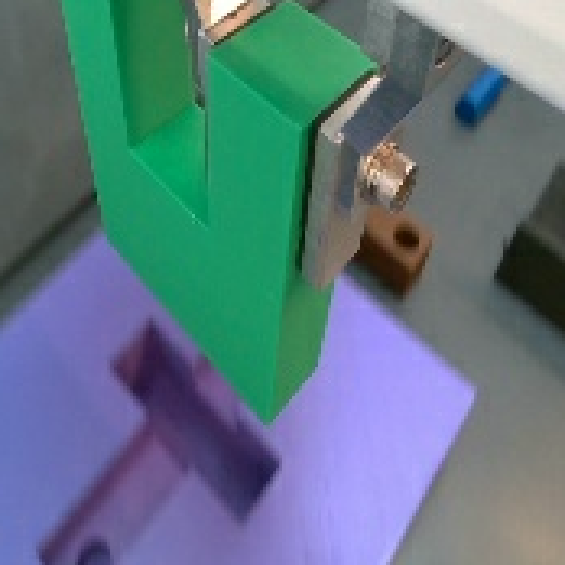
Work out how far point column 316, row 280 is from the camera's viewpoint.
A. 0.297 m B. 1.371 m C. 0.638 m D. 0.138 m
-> D. 0.138 m
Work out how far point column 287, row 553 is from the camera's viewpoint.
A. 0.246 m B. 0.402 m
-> A. 0.246 m
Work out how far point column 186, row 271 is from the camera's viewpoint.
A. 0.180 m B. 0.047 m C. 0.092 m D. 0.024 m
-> A. 0.180 m
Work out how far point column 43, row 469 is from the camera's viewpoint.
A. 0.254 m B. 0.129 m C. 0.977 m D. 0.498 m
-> A. 0.254 m
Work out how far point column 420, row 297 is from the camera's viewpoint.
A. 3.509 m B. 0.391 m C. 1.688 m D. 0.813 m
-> B. 0.391 m
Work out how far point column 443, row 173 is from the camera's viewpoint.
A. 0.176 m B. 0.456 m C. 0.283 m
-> B. 0.456 m
